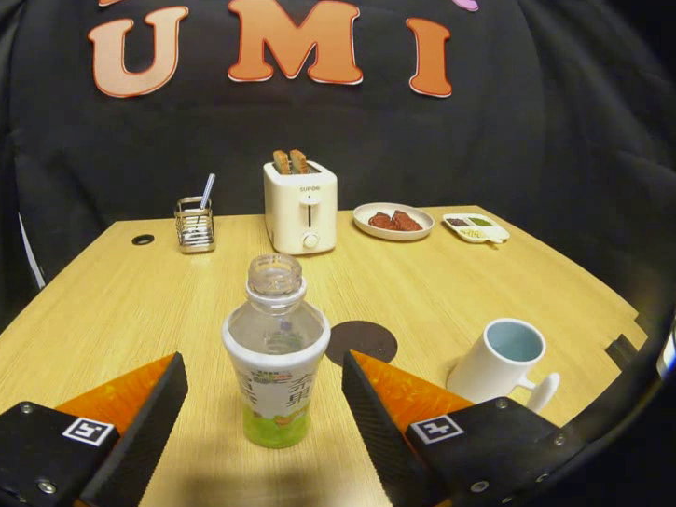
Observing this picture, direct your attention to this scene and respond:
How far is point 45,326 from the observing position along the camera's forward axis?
29.9 centimetres

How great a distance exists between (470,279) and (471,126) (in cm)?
67.0

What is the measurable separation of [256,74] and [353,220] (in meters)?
0.49

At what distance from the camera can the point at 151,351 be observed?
0.32m

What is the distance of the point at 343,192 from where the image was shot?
0.85 meters

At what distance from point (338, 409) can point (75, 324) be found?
0.40m

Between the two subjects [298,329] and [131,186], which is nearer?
[298,329]

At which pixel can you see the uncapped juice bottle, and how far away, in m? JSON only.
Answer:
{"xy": [275, 350], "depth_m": 0.154}

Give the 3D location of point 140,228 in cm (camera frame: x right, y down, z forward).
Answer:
(-46.6, -6.3, 61.5)

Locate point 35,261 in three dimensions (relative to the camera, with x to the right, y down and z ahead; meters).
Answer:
(-0.939, 0.053, 0.615)

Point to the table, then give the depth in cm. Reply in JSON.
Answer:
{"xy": [128, 306], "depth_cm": 39.0}

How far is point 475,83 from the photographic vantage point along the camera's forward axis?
32.31 inches

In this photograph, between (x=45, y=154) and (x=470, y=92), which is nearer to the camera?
(x=45, y=154)

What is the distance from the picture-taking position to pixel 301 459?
0.23m

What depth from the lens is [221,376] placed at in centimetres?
31.2

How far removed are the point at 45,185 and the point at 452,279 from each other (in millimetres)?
1067

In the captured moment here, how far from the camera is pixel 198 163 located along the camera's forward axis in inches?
27.24

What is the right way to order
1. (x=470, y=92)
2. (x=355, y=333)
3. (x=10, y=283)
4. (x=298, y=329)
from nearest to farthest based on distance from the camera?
1. (x=298, y=329)
2. (x=355, y=333)
3. (x=10, y=283)
4. (x=470, y=92)

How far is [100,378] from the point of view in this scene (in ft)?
0.85
